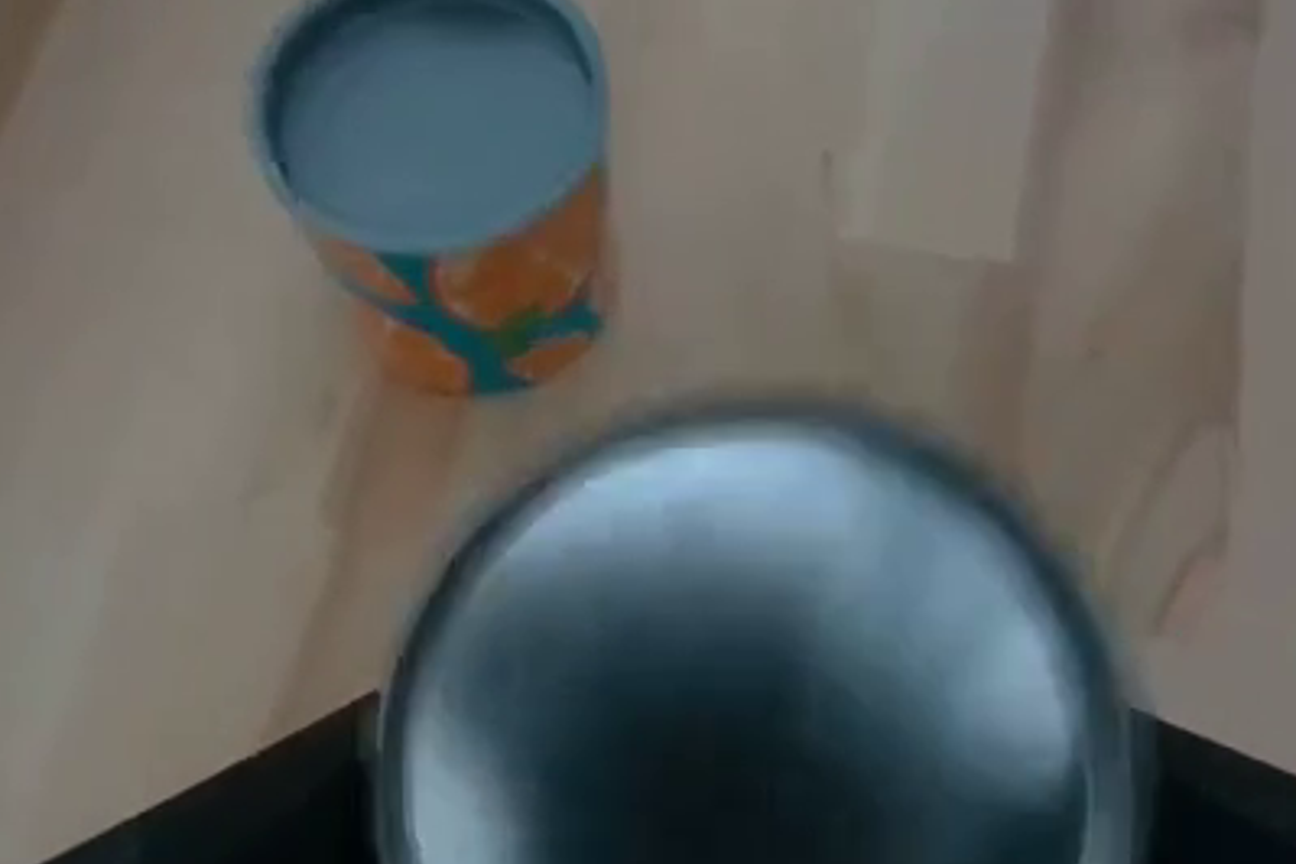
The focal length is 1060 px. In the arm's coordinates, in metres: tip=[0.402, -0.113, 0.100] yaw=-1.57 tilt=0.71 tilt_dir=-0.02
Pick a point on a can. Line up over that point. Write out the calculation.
Can: at (427, 82)
Spot straight below the gripper: (766, 758)
Offset right in the image ≈ -0.054 m
Offset up in the image ≈ 0.134 m
Image right, in the arm's axes = (cos(yaw), sin(yaw)) = (cos(-1.57), sin(-1.57)) = (0.001, -1.000)
Image up, in the arm's axes = (-sin(yaw), cos(yaw)) = (1.000, 0.001)
Move = offset right × image right + offset up × image up = -0.054 × (0.001, -1.000) + 0.134 × (1.000, 0.001) = (0.134, 0.054) m
New position = tip + move = (0.402, -0.113) + (0.134, 0.054) = (0.536, -0.059) m
Distance to move = √(0.134² + 0.054²) = 0.144 m
Lined up before moving (within 0.02 m)? 0.144 ≥ 0.02, so no
